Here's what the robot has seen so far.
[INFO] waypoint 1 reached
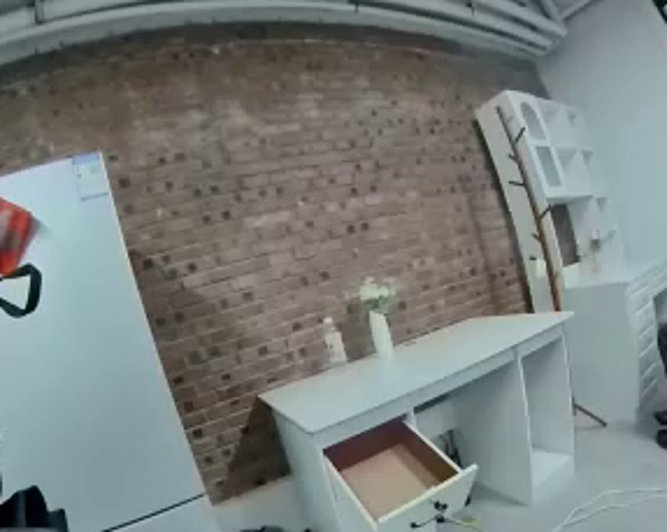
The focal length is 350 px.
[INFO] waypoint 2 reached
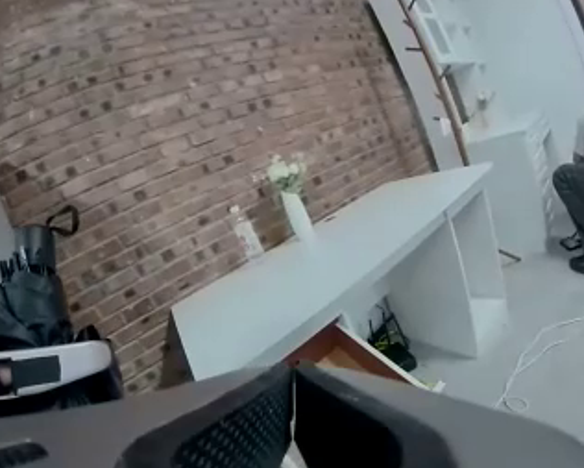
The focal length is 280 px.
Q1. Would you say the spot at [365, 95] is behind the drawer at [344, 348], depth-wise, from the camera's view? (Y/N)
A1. Y

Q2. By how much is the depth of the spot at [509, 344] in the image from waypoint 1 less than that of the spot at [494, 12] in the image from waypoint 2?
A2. 1.4 feet

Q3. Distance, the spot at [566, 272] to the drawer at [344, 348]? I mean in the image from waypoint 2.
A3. 4.4 feet

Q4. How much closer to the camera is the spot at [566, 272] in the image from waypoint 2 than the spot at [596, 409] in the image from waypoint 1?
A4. 2.1 feet

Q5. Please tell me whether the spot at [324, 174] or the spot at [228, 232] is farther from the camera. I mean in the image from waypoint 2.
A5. The spot at [324, 174]

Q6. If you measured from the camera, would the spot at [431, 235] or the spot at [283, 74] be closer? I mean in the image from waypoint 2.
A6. The spot at [431, 235]

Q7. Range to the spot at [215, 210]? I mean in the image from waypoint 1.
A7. 4.6 feet

